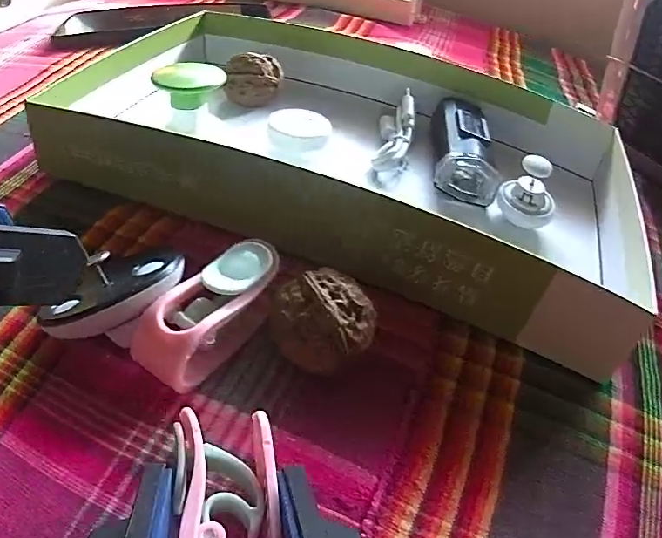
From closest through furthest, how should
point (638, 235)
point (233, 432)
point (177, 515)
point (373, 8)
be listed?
point (177, 515) → point (233, 432) → point (638, 235) → point (373, 8)

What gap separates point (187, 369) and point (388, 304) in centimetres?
7.2

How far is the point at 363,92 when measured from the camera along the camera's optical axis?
288 millimetres

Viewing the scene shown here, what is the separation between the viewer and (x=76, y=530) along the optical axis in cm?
10.6

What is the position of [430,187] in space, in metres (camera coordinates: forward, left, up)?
(0.232, -0.044, 0.036)

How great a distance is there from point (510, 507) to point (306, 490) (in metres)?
0.06

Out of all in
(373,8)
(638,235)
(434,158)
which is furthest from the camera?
(373,8)

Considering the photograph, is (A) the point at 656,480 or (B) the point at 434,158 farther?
(B) the point at 434,158

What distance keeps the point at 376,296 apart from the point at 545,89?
303mm

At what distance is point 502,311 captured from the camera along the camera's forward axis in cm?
16.6

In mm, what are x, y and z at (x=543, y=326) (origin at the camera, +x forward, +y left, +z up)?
(162, -69, -16)

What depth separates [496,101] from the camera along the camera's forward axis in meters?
0.26

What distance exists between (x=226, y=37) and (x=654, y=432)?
0.946 feet

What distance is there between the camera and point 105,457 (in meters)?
0.12

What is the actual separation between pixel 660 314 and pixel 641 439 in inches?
2.90

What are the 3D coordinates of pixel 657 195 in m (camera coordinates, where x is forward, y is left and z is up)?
(0.287, -0.204, 0.051)

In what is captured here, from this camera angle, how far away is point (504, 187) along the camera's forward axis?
22.1cm

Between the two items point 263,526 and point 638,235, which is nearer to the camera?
point 263,526

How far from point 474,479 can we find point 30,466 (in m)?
0.12

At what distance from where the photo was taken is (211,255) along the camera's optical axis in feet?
0.59

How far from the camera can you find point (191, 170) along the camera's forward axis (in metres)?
0.18

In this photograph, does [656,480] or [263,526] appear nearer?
[263,526]

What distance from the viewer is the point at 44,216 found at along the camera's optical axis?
0.616 feet
